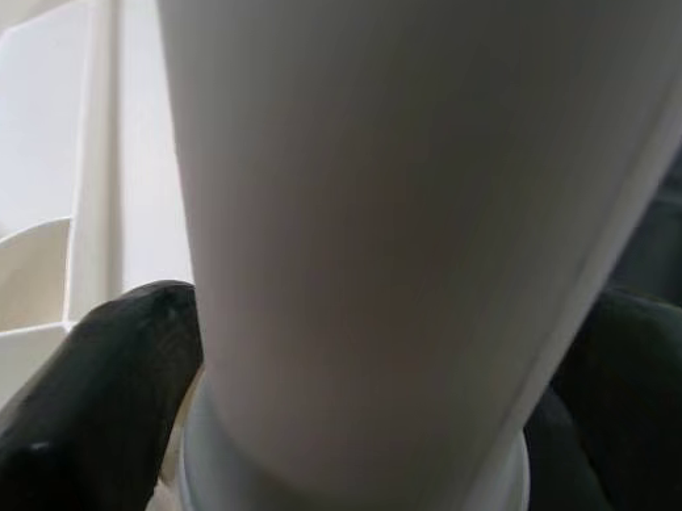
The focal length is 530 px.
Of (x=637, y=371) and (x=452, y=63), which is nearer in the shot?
(x=452, y=63)

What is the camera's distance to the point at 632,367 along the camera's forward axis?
0.069m

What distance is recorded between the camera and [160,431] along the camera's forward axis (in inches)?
2.57

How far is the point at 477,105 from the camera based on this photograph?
0.149 ft

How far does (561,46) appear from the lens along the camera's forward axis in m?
0.042

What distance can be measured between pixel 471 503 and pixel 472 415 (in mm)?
15

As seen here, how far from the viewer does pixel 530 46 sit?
0.043 m

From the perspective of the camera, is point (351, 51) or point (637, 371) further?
point (637, 371)

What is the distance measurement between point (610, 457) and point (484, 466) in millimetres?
17

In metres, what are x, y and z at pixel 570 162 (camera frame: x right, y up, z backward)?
(0.021, 0.008, -0.048)

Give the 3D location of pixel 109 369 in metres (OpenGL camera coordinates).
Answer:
(-0.028, -0.014, -0.063)

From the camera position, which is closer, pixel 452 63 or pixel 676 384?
pixel 452 63

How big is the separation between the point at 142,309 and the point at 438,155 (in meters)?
0.047

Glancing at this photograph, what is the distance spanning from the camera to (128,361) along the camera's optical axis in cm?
6.5

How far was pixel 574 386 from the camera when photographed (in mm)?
76

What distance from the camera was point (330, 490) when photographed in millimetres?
64

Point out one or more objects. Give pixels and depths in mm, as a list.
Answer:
- white tube [427,171]: 49 mm

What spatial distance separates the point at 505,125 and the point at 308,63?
1.8cm
